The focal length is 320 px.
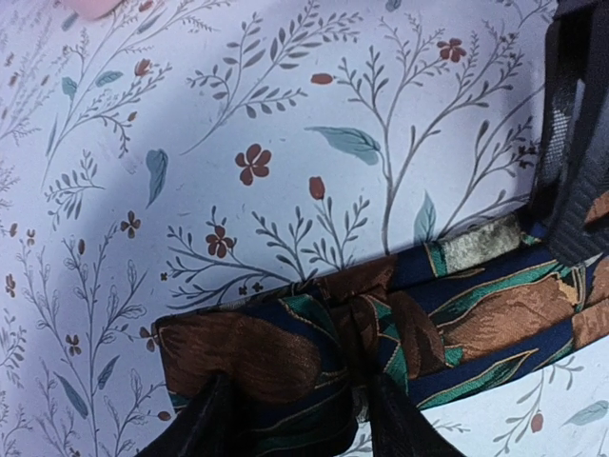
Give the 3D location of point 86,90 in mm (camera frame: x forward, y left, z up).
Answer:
(160, 134, 83)

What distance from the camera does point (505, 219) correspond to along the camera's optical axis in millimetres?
111

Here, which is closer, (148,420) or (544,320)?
(544,320)

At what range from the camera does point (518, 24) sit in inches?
4.64

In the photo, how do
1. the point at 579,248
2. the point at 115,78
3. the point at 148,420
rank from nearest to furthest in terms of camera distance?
the point at 579,248 < the point at 148,420 < the point at 115,78

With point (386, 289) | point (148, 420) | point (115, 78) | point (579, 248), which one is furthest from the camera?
point (115, 78)

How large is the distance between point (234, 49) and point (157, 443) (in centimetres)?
15.9

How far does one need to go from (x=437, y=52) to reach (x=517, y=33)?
4.9cm

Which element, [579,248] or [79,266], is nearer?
[579,248]

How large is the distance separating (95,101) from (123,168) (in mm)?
55

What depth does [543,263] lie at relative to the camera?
0.101 m

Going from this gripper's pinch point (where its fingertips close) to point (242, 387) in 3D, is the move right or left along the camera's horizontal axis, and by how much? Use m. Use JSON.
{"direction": "left", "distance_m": 0.018}

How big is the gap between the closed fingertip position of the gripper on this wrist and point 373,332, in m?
0.031

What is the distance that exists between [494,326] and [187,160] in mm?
145

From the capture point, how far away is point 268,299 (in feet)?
0.420

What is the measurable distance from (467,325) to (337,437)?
0.060 m

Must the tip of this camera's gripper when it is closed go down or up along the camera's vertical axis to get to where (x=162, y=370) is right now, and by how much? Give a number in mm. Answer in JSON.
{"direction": "down", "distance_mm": 18}

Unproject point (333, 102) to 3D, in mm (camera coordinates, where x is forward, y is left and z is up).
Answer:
(130, -13, 51)

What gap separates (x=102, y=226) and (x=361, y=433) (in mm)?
158

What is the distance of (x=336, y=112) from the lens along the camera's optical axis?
5.11 inches

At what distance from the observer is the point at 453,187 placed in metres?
0.119

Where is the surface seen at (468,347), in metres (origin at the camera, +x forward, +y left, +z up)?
(0.101, -0.060, -0.045)

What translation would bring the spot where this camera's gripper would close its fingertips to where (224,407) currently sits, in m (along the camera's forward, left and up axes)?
(-0.014, 0.022, 0.000)

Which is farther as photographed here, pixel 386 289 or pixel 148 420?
pixel 148 420

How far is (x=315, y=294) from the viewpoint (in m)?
0.114

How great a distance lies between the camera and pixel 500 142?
11.6 centimetres

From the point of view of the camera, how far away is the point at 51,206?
0.156 m
